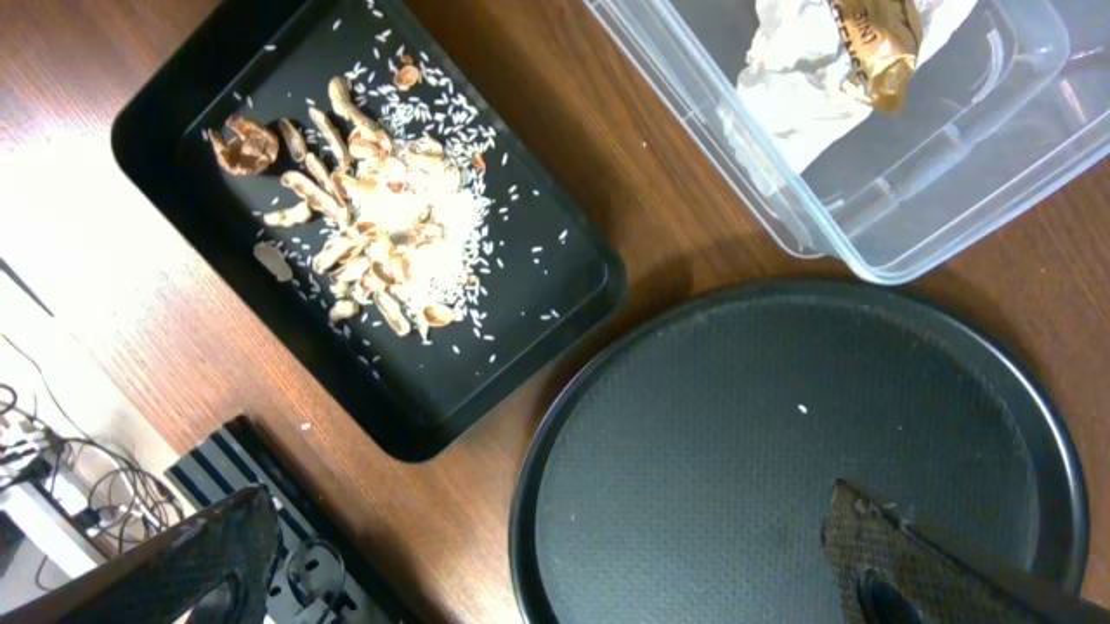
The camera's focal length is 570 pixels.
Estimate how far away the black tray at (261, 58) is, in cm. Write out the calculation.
True size ≈ 19.4 cm
Edges: (254, 309), (481, 97)
Size in pixels = sqrt((481 - 254)^2 + (309 - 97)^2) = 311 px
Distance from the camera = focal length * true size / size in pixels = 570 * 19.4 / 311 = 35.6 cm
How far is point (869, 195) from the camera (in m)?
0.335
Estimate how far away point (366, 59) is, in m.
0.342
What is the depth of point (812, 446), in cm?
36.9
